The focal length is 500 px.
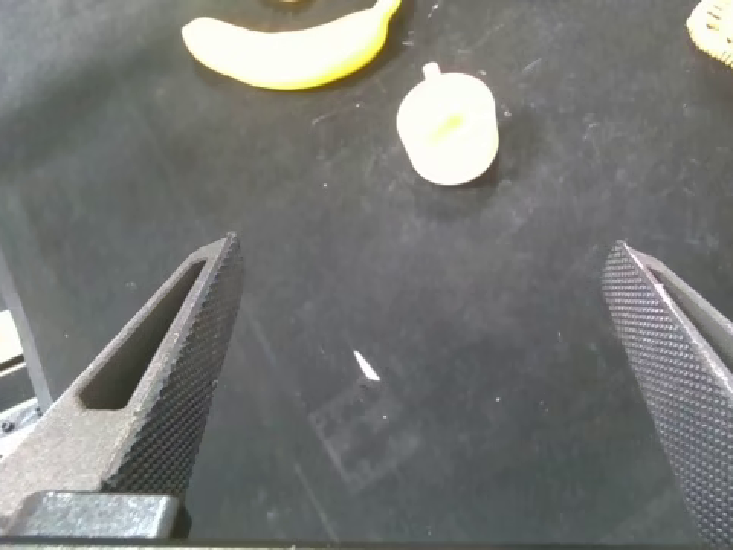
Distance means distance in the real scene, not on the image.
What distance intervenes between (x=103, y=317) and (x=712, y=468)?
0.374 meters

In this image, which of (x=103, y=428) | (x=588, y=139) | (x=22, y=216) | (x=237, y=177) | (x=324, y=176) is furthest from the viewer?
(x=22, y=216)

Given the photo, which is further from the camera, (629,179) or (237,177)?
(237,177)

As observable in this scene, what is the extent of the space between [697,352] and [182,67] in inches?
17.67

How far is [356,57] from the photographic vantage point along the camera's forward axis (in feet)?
1.135

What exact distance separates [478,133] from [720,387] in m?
0.213

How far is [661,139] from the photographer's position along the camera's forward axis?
0.269 m

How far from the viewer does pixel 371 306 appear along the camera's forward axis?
0.960ft

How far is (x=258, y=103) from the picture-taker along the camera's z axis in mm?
384

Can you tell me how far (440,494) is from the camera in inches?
9.58

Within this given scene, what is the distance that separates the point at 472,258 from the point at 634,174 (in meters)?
0.100

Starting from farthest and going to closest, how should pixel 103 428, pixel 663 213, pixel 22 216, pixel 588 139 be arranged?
pixel 22 216, pixel 588 139, pixel 663 213, pixel 103 428

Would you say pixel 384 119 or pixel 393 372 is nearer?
pixel 393 372

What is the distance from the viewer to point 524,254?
272mm

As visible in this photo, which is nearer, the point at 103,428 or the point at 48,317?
the point at 103,428

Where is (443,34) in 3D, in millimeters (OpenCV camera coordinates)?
(55, -170, 348)

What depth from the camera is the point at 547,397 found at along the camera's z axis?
24.2 cm

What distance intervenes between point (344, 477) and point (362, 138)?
0.705ft

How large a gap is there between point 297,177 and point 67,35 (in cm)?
34.2

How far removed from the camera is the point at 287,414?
0.939ft

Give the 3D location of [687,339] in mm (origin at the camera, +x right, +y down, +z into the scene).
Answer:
(60, 12, 90)

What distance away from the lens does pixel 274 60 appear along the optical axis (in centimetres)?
36.0

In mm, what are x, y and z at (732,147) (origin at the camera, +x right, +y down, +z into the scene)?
(195, -68, 255)
